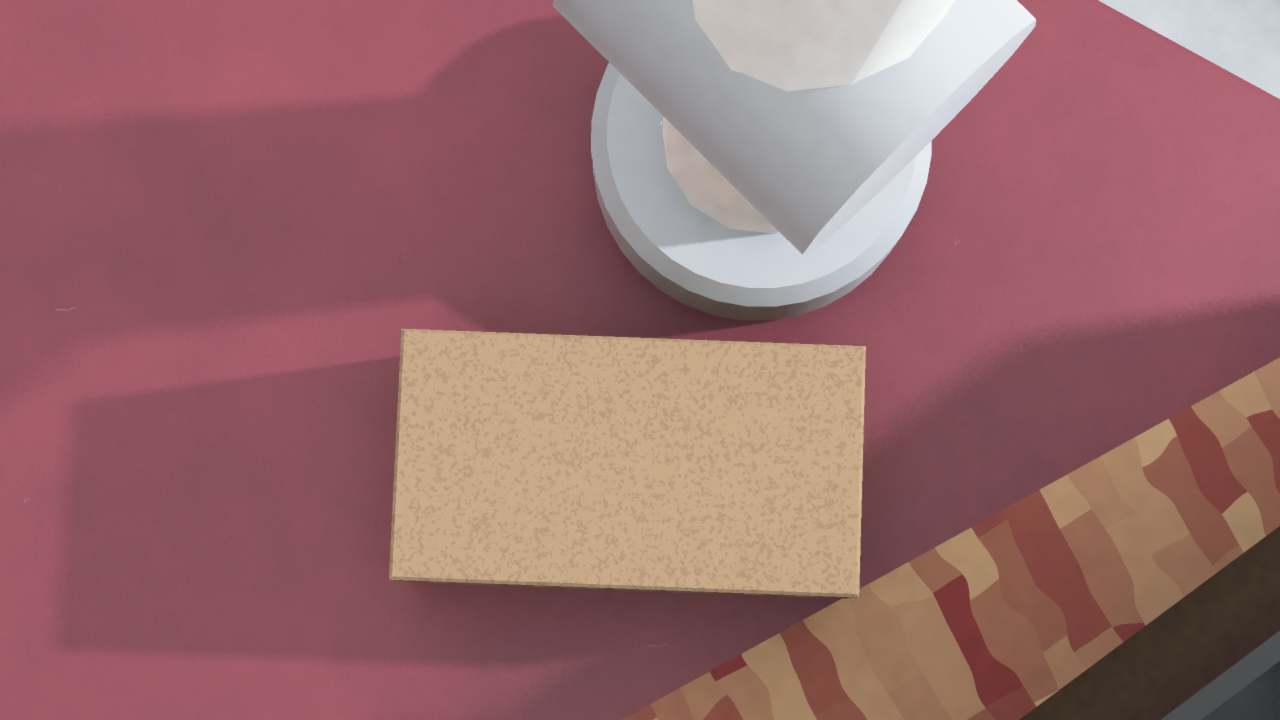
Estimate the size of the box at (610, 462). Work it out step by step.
Actual size ≈ 10.9 cm
Endpoints: (395, 455), (861, 472)
Apparent size = √((861 − 395)² + (472 − 455)²) = 466 px
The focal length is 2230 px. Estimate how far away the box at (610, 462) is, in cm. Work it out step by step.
Distance from the camera = focal length × actual size ÷ apparent size = 2230 × 10.9 ÷ 466 = 52.2 cm
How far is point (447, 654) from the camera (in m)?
0.568
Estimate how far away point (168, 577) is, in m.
0.570
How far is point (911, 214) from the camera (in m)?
0.549
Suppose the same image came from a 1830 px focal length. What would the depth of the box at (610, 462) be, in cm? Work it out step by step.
Distance from the camera = focal length × actual size ÷ apparent size = 1830 × 10.9 ÷ 466 = 42.8 cm
